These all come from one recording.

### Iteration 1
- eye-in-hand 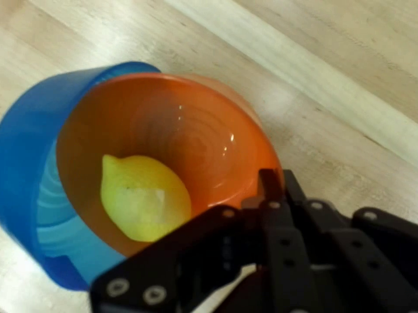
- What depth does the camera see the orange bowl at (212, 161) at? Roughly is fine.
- About 19 centimeters.
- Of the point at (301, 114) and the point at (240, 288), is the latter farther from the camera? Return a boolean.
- False

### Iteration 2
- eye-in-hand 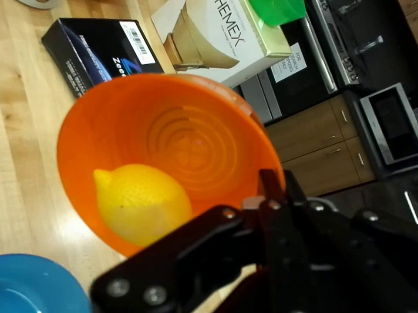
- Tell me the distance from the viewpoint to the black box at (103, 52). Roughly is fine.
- About 40 centimeters.

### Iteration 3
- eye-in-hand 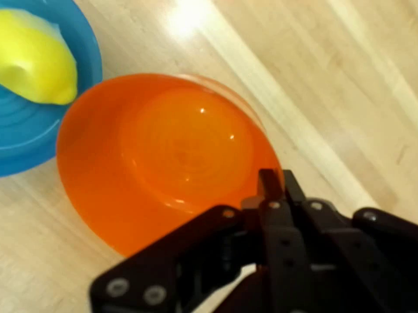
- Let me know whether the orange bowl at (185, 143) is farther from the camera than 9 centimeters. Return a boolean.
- True
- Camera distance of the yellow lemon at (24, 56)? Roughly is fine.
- About 18 centimeters.
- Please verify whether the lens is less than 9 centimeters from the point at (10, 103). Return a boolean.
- False

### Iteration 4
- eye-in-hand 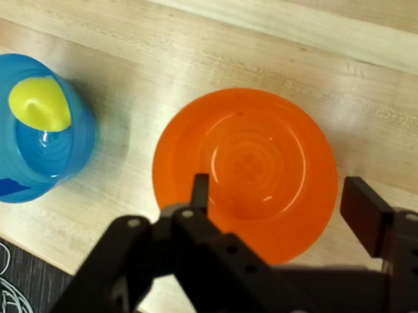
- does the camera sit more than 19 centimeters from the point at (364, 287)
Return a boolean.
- False
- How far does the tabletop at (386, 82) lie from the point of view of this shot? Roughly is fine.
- About 22 centimeters.
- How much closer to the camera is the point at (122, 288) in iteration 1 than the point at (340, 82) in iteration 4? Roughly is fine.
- 15 centimeters.
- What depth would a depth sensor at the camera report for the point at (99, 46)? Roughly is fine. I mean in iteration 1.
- About 23 centimeters.
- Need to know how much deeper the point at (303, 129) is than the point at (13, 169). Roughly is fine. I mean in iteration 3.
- About 11 centimeters.
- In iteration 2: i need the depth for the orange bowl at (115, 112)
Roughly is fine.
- About 17 centimeters.
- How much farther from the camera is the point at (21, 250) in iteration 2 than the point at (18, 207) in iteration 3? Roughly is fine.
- 8 centimeters.
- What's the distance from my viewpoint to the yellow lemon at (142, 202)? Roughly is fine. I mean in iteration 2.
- About 17 centimeters.
